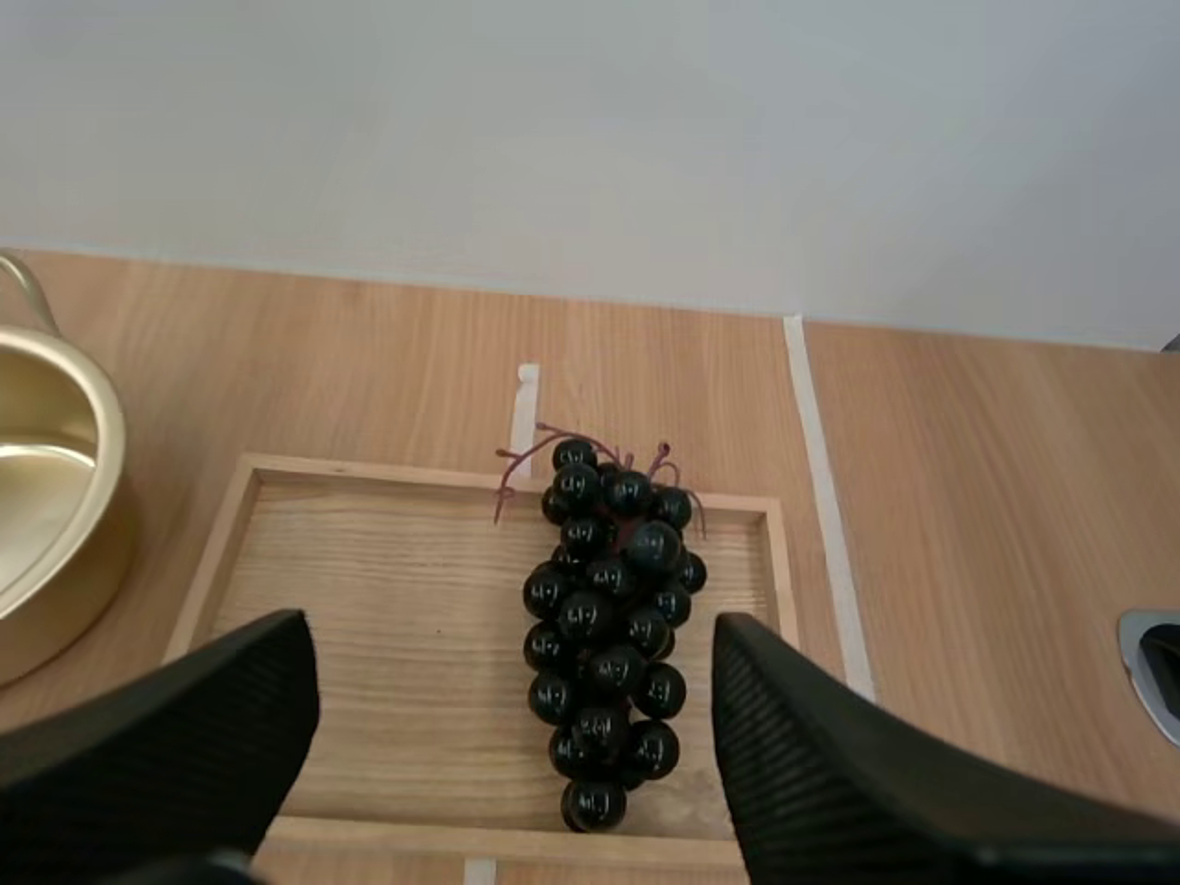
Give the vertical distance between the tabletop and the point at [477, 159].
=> Its height is 9.4 cm.
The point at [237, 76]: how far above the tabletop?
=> Its height is 12.6 cm.
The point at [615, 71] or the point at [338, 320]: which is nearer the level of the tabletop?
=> The point at [338, 320] is lower.
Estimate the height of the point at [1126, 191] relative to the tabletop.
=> Its height is 11.5 cm.
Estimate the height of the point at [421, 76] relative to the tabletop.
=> Its height is 13.5 cm.
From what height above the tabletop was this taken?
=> The camera is at 31.6 cm.
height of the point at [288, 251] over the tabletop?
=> Its height is 1.9 cm.
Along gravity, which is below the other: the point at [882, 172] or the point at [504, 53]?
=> The point at [882, 172] is lower.
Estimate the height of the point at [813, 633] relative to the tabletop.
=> It's 0.0 cm up.
